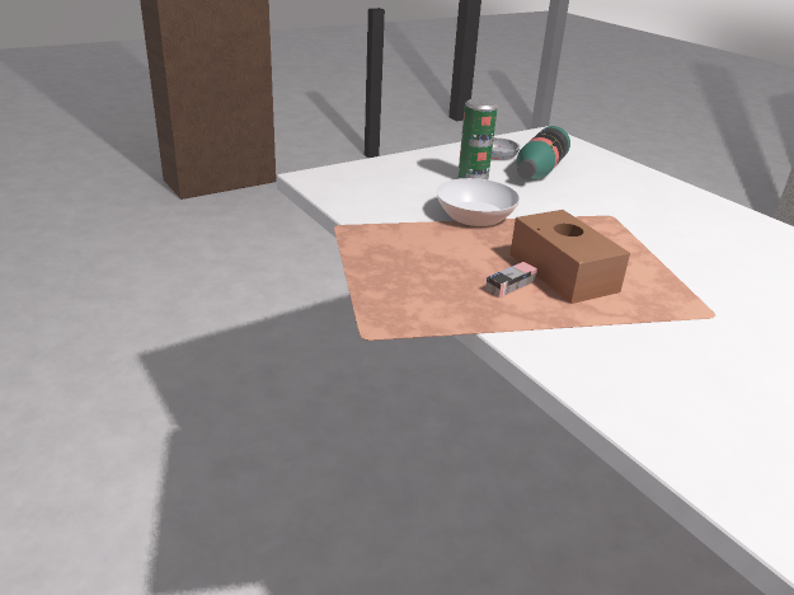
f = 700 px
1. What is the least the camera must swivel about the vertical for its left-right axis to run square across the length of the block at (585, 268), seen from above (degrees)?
27
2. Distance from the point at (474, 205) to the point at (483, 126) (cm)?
14
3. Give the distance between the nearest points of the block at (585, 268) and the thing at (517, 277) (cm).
1
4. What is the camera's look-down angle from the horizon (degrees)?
31
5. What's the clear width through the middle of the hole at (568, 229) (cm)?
4
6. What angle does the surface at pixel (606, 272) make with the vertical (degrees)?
0
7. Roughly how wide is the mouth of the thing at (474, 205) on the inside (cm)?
12
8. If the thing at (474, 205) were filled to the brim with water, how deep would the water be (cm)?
3
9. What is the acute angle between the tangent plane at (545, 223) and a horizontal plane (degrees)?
0
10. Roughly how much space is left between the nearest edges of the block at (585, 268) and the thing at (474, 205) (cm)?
7
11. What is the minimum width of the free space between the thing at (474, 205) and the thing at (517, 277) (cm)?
13
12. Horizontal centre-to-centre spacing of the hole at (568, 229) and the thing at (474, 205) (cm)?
19
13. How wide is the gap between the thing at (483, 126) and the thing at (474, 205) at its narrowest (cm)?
6
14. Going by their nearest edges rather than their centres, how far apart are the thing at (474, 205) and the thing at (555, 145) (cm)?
8
